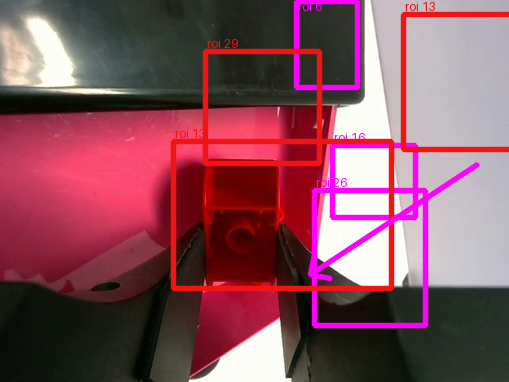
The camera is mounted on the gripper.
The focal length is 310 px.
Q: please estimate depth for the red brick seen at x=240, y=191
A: 0.138 metres
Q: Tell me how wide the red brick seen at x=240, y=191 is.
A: 0.032 metres
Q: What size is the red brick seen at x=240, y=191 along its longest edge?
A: 0.054 metres
